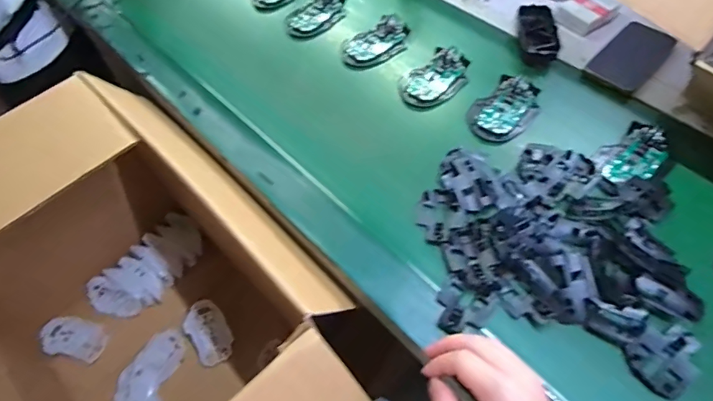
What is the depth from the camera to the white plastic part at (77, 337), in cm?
79.7
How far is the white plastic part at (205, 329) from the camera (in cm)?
78.5
